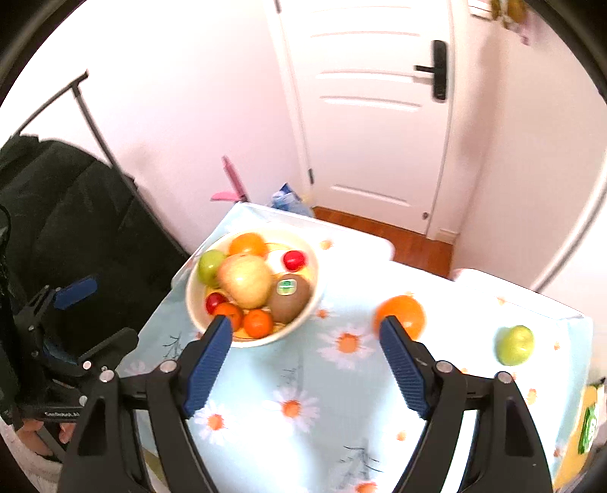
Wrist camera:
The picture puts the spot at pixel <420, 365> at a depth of 7.2 cm.
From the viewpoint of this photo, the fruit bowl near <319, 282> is 28.4 cm away.
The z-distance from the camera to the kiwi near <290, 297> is 26.8 cm.
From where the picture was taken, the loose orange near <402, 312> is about 22.6 cm away.
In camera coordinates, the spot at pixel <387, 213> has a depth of 131.9 cm.
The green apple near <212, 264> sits 30.6 cm from the camera.
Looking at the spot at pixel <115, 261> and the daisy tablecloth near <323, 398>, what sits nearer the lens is the daisy tablecloth near <323, 398>.
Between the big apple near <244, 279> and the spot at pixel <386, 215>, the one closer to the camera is the big apple near <244, 279>.
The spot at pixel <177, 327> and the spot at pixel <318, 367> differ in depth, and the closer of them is the spot at pixel <318, 367>.
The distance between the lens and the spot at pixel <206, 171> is 80.4 cm.
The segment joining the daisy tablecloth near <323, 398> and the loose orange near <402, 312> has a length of 12.9 cm.
